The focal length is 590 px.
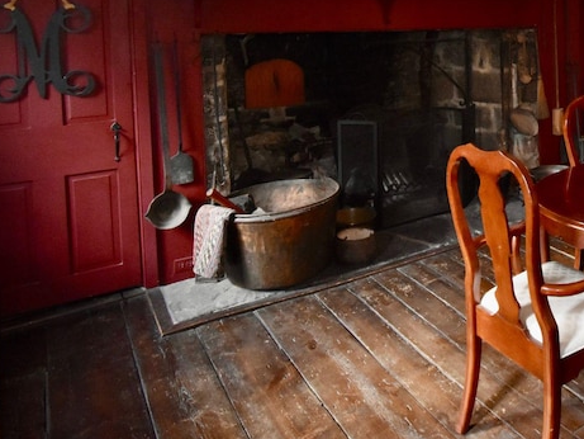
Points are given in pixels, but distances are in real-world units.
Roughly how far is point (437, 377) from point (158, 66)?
1882 millimetres

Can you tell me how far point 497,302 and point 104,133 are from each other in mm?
1933

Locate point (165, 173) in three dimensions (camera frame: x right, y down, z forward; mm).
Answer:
(-641, -234, 2949)

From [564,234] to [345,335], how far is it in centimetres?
106

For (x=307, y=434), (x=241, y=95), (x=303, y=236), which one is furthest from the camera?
(x=241, y=95)

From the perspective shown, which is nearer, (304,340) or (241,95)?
(304,340)

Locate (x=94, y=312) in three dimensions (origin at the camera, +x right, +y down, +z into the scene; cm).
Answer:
(-97, 45, 285)

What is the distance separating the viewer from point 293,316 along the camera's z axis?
9.02 ft

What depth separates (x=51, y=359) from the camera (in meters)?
2.44

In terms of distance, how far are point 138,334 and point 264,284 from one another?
0.67 meters

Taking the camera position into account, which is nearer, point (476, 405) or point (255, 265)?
point (476, 405)

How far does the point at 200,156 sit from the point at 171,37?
606mm

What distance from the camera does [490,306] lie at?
1801 mm

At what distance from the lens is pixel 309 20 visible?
321cm

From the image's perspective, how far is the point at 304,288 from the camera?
3017mm

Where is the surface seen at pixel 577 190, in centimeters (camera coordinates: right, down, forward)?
(100, -10, 210)

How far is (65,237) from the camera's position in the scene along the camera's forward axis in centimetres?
281

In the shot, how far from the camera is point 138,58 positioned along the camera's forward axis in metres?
2.77

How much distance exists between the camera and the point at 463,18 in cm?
386

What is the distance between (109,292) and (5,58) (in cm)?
122

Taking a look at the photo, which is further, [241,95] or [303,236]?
[241,95]

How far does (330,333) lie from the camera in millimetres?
2586

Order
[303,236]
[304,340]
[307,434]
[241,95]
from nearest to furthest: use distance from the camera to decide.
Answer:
[307,434] < [304,340] < [303,236] < [241,95]
